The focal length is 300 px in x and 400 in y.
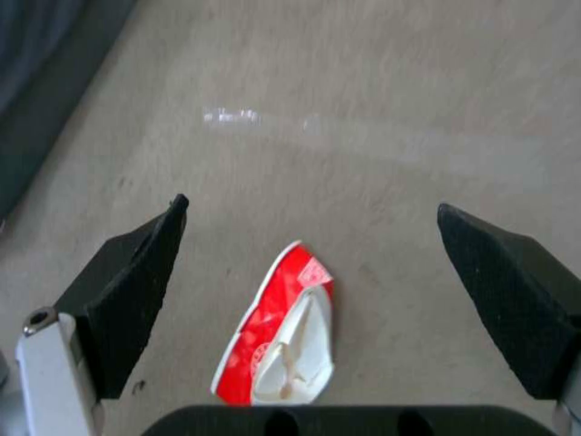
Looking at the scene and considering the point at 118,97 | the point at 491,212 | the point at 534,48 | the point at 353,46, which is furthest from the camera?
the point at 118,97

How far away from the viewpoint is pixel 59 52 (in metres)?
0.634

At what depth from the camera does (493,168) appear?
341 millimetres

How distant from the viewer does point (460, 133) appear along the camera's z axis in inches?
14.59

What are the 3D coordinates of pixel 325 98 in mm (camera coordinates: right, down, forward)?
(53, -144, 468)

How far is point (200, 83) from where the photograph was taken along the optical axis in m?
0.597

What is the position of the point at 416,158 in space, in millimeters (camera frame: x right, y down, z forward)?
(158, -59, 378)

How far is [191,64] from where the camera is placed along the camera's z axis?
0.634 metres

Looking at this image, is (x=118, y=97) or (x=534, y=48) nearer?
(x=534, y=48)

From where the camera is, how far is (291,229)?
1.309ft

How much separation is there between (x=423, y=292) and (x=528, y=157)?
0.170 metres

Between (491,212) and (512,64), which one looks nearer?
(491,212)

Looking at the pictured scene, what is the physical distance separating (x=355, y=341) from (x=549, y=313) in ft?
0.851

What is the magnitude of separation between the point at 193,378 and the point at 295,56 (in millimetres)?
423

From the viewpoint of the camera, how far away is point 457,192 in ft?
1.132

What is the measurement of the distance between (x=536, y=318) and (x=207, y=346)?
0.359 metres

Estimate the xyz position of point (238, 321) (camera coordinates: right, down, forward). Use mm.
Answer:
(-68, 96, 375)

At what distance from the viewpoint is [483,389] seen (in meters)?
0.270

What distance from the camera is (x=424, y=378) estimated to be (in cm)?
28.7

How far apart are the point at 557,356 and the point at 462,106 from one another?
1.228 feet

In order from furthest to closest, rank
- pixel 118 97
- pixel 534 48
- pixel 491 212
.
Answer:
pixel 118 97
pixel 534 48
pixel 491 212

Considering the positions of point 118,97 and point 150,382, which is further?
point 118,97

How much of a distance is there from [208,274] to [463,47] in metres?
0.434
